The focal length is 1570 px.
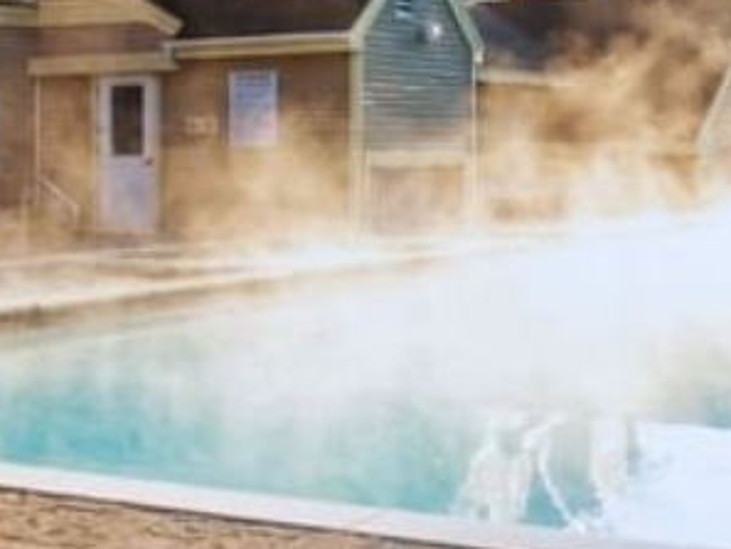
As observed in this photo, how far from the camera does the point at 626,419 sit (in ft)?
27.2

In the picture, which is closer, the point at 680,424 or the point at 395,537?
the point at 395,537

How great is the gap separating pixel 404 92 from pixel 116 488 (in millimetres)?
12729

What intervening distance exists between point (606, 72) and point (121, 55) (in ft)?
34.5

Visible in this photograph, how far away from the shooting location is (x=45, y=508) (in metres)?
4.98

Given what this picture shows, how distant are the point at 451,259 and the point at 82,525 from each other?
9.97m

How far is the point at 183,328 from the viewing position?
1095cm

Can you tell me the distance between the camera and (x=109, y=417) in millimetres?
8394

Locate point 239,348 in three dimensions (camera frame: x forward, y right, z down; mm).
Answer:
(10527, -819, 478)

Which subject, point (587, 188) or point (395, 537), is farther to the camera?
point (587, 188)

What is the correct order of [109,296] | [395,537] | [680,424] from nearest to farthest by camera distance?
[395,537] → [680,424] → [109,296]

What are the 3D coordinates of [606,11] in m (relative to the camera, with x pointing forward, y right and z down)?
(25.83, 4.03, -4.40)

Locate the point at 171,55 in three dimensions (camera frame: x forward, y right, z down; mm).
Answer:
(16866, -2070, -2347)

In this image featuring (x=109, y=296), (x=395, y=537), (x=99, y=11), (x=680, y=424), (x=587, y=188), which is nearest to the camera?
(x=395, y=537)

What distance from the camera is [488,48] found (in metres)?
22.7

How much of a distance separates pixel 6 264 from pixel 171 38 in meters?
4.19

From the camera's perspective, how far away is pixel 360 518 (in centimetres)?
471

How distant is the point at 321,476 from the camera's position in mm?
7109

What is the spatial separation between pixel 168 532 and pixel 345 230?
12.3 meters

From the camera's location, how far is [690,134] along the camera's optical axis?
80.2 ft

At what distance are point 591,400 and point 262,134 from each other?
863 centimetres

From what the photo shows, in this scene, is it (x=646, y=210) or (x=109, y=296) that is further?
(x=646, y=210)

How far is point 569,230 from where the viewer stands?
19051 mm
